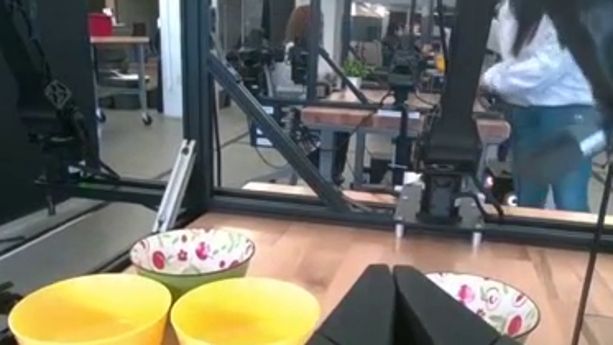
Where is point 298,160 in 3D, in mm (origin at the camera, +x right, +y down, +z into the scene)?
(-11, -17, 772)

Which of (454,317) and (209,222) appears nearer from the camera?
(454,317)

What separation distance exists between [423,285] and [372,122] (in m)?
1.79

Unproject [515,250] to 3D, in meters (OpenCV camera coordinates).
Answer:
(0.285, 0.106, 0.699)

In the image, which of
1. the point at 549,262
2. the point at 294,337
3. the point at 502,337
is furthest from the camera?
the point at 549,262

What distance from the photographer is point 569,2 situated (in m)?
0.29

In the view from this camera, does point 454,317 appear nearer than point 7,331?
Yes

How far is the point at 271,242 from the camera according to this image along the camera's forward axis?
71.9 centimetres

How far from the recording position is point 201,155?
0.81 metres

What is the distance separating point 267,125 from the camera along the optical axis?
76.5 cm

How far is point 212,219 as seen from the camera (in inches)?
31.70

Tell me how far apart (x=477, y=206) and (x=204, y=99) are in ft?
1.38

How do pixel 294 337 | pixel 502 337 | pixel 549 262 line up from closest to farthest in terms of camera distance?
pixel 502 337 < pixel 294 337 < pixel 549 262

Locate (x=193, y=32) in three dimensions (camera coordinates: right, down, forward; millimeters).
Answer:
(-156, -194, 761)

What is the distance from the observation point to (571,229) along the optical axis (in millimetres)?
730

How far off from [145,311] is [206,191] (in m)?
0.37

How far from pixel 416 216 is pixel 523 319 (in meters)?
0.33

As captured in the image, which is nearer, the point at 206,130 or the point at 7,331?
the point at 7,331

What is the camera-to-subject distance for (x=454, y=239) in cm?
74.1

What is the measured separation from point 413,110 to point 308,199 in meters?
1.09

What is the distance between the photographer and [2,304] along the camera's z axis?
0.47 meters

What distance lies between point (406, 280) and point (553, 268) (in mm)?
624

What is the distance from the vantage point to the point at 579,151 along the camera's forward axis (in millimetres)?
285
